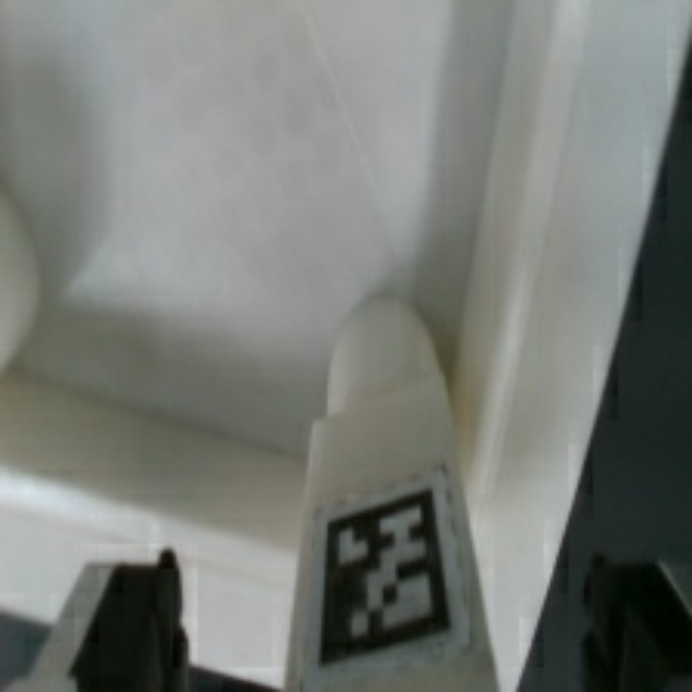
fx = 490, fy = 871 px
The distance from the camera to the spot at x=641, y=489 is 6 inches.
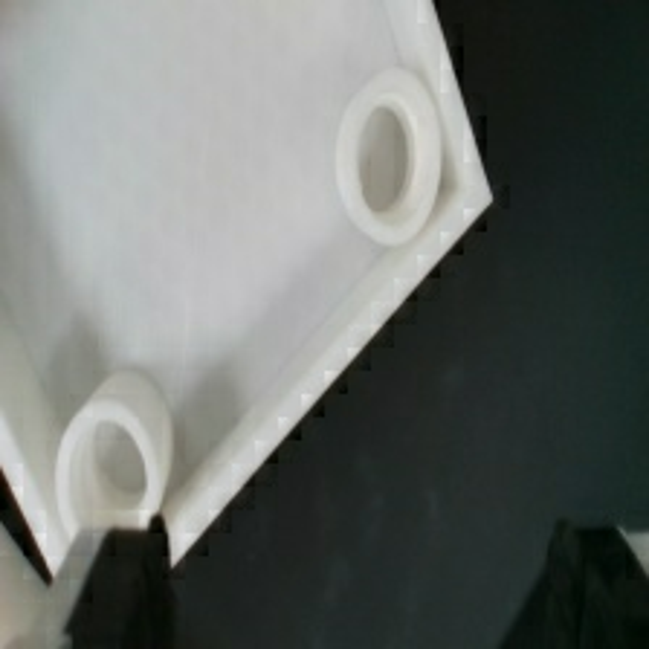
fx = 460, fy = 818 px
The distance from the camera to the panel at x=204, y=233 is 7 inches.
